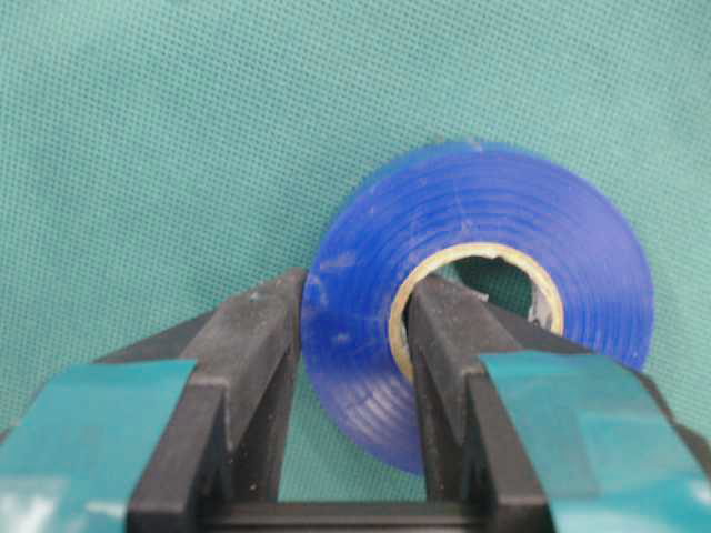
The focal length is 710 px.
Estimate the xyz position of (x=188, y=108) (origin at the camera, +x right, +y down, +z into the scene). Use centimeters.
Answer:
(-3.5, -3.4, 15.7)

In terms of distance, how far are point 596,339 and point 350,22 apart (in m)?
0.084

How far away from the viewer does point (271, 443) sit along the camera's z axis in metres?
0.129

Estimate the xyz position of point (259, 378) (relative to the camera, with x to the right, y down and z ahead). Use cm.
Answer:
(-1.4, 1.9, 11.3)

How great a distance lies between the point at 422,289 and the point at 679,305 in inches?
2.72

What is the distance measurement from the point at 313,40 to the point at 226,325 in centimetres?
6.8

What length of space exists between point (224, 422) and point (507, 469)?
0.039 meters

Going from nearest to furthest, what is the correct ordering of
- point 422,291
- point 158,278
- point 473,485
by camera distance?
point 473,485 < point 422,291 < point 158,278

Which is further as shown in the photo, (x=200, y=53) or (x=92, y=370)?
(x=200, y=53)

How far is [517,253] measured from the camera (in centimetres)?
14.0

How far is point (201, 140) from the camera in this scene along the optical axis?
0.159 meters

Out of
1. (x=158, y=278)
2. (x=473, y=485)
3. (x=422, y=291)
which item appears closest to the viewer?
(x=473, y=485)

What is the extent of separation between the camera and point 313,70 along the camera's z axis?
15.4cm

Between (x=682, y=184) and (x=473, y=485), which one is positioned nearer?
(x=473, y=485)

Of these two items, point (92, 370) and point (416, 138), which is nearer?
point (92, 370)

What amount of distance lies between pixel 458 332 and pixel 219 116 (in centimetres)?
7.7

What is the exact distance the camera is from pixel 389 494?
188mm

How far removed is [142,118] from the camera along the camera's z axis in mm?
157

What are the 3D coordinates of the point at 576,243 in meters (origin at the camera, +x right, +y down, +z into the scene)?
(0.045, -0.003, 0.140)

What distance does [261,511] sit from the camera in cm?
8.1

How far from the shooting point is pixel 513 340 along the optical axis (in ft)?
0.353

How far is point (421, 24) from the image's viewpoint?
0.151 meters

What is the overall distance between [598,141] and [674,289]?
0.134 ft
